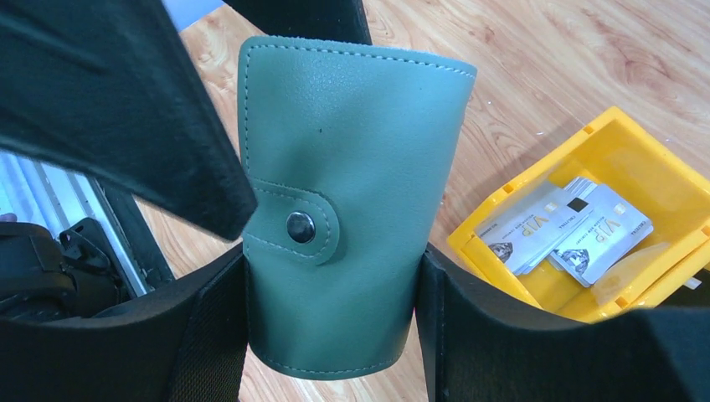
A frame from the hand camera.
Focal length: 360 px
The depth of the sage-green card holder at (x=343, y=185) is 0.099 m.
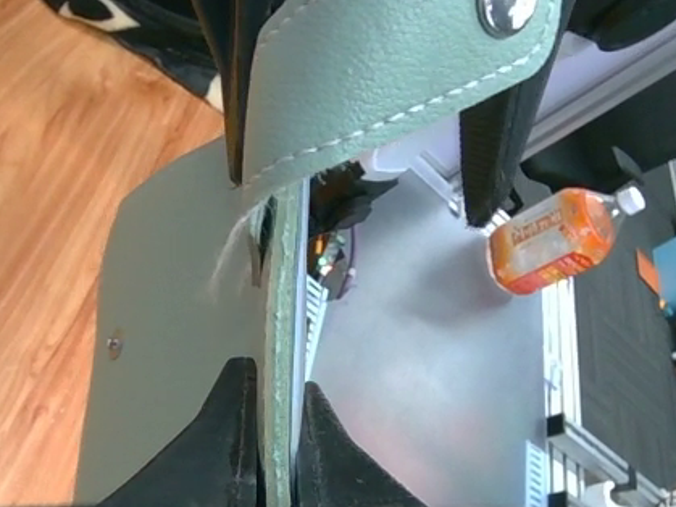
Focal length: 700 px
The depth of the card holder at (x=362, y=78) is 0.107 m.
